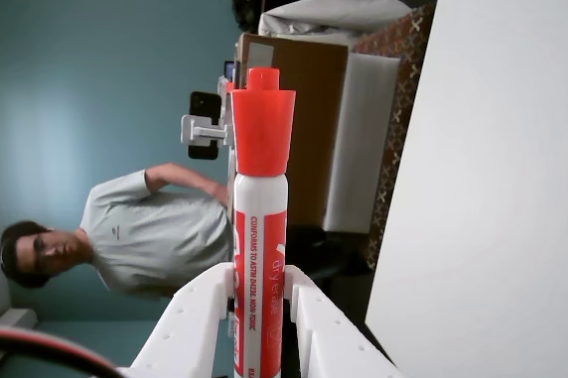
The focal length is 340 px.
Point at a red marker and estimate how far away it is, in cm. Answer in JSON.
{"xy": [258, 254], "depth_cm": 13.8}
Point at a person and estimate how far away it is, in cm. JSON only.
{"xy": [134, 233], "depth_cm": 124.6}
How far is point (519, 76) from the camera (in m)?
0.288
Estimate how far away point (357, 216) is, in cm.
94.2
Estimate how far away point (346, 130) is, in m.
0.906
